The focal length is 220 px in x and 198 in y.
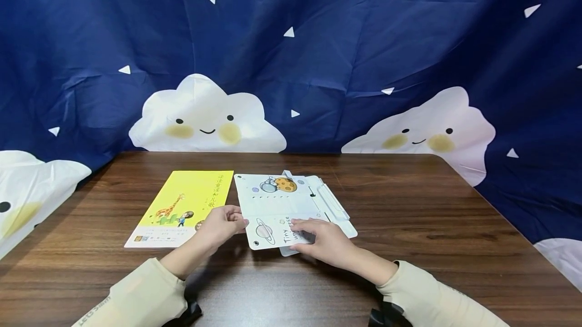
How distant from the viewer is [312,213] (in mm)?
474

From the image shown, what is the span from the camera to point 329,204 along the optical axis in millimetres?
507

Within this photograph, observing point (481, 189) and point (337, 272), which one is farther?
point (481, 189)

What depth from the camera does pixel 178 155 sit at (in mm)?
671

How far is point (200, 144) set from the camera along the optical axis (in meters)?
0.688

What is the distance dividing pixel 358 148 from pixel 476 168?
0.973 ft

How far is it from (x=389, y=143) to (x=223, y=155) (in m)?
0.513

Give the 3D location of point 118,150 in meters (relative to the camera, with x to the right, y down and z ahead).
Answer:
(-0.516, -0.045, 0.669)

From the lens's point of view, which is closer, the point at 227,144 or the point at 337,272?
the point at 337,272

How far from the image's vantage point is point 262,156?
68.1cm

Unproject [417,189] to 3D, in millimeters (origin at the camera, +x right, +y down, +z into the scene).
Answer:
(340, 77, 560)

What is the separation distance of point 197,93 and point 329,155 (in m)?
0.425

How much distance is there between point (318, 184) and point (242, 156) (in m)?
0.255

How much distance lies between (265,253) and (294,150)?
0.360 meters

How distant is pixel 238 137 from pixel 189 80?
0.676ft

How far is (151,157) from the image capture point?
671 millimetres

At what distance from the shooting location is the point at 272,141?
2.094 ft

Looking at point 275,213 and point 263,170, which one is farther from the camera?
point 263,170

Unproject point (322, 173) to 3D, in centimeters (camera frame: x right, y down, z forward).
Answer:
(10.3, 3.2, 61.2)

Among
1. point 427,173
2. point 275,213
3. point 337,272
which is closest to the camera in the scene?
point 337,272

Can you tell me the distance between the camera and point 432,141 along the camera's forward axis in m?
0.665

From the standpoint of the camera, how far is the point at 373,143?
0.672 m

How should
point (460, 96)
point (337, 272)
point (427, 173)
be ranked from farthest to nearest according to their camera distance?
point (427, 173) → point (460, 96) → point (337, 272)
